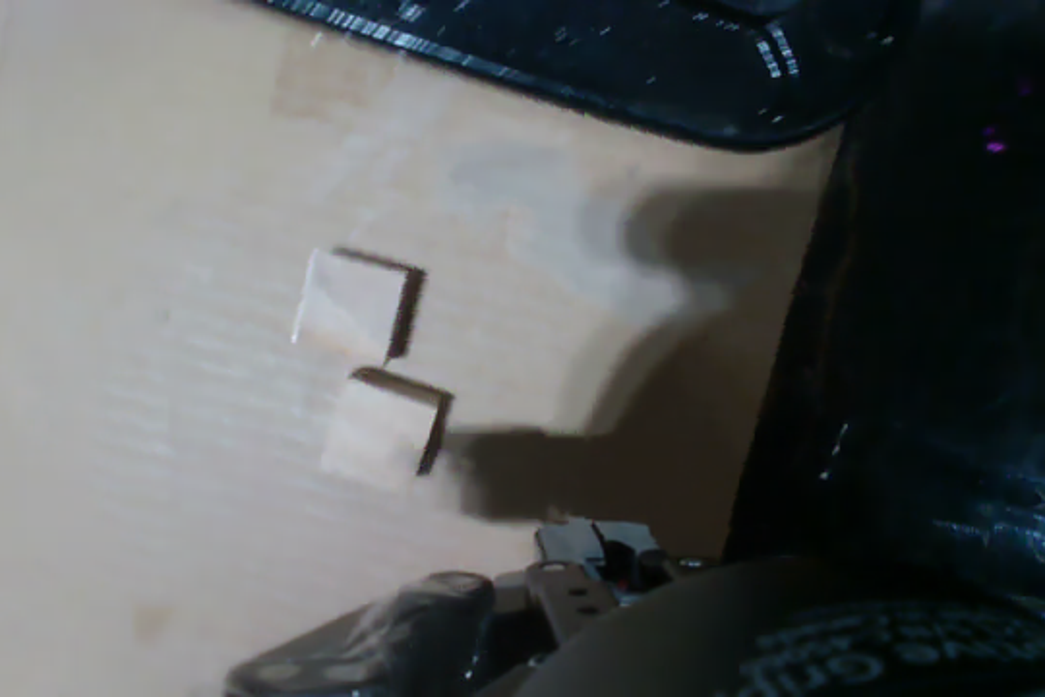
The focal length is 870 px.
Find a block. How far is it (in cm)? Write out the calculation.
Pixel: (358, 299)
Endpoints: (302, 294), (409, 320)
Apparent size = √((409 − 302)² + (320 − 294)²) = 110 px
Real size ≈ 3.6 cm
Depth = focal length × real size ÷ apparent size = 870 × 3.6 ÷ 110 = 28.5 cm
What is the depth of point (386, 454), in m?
0.28
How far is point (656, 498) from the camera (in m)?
0.29
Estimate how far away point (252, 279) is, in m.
0.29
